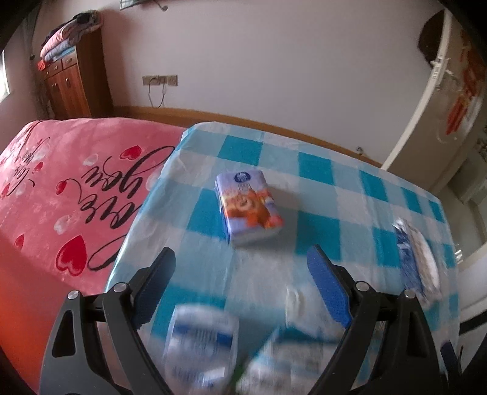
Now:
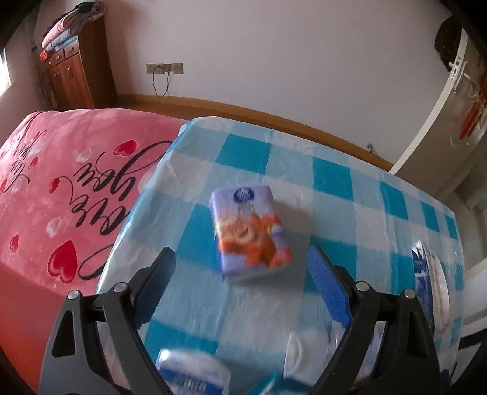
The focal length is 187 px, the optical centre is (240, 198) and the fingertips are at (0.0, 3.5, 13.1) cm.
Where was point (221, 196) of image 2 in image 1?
[224, 178]
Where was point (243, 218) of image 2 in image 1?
[243, 193]
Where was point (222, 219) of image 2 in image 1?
[226, 193]
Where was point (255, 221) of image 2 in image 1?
[252, 194]
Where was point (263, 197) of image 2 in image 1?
[258, 178]
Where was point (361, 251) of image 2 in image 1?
[344, 224]
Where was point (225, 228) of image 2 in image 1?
[229, 200]
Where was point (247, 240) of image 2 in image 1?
[246, 208]
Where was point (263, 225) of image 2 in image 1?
[258, 198]
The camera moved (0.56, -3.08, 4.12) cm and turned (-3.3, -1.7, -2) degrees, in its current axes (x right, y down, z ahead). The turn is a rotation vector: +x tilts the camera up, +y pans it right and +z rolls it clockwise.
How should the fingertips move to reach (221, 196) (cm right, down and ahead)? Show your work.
Same point in image 1: (224, 178)
Lens distortion: small
Corrected for the turn = (224, 178) rotated by (3.3, 1.7, 2) degrees = (230, 167)
Shift in y = 167 - 196 = -29 px
Pixels from centre = 167 - 198 = -31 px
Depth = (focal length × move down - pixels from centre × move ahead) / shift = (187 × (-3.08) - (-31) × 4.12) / (-29) = (-575.96 - (-127.72)) / (-29) = -448.24 / (-29) = 15.5 cm
Right of the camera = (x - centre x) × depth / focal length = (221 - 240) × 15.5 / 187 = -1.6 cm
Down from the camera = (y - centre y) × depth / focal length = (196 - 198) × 15.5 / 187 = -0.2 cm
From the fingertips = (right, down, depth) - fingertips = (-1.6, -0.2, 15.5) - (0.0, 3.5, 13.1) = (-1.6, -3.7, 2.4) cm
Between the fingers? no
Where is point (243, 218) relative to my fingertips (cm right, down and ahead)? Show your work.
Same point in image 1: (243, 193)
Lens distortion: small
Corrected for the turn = (243, 193) rotated by (3.3, 1.7, 2) degrees = (249, 182)
Shift in y = 182 - 218 = -36 px
Pixels from centre = 182 - 198 = -16 px
Depth = (focal length × move down - pixels from centre × move ahead) / shift = (187 × (-3.08) - (-16) × 4.12) / (-36) = (-575.96 - (-65.92)) / (-36) = -510.04 / (-36) = 14.2 cm
Right of the camera = (x - centre x) × depth / focal length = (243 - 240) × 14.2 / 187 = 0.2 cm
Down from the camera = (y - centre y) × depth / focal length = (218 - 198) × 14.2 / 187 = 1.5 cm
From the fingertips = (right, down, depth) - fingertips = (0.2, 1.5, 14.2) - (0.0, 3.5, 13.1) = (0.2, -2.0, 1.1) cm
Between the fingers? no
